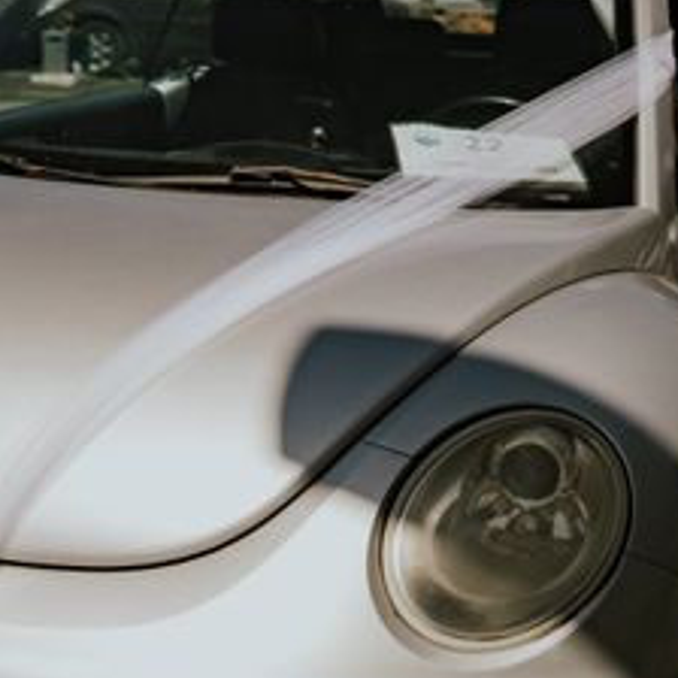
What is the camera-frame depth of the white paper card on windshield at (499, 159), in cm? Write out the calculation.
Opposite edges: (393, 147), (577, 161)
Actual span parallel to the image plane ~ 35.8 cm
Apparent span = sqrt((577 - 393)**2 + (161 - 147)**2) = 185 px
Focal length ~ 1560 px
Distance = focal length * actual span / apparent span = 1560 * 35.8 / 185 = 301.9 cm
